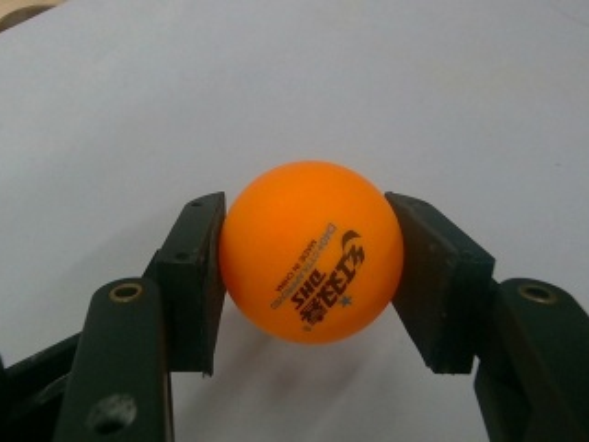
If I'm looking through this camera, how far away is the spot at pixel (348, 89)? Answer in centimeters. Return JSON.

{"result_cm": 18.1}

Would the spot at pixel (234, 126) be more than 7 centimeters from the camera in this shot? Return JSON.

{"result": true}

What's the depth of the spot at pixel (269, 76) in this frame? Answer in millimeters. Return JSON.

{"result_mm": 179}

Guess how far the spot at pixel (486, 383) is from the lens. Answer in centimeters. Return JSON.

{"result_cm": 7.7}

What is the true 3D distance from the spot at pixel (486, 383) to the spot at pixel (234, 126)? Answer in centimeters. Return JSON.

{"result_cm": 12.5}

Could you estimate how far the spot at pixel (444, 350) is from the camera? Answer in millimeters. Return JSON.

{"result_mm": 82}

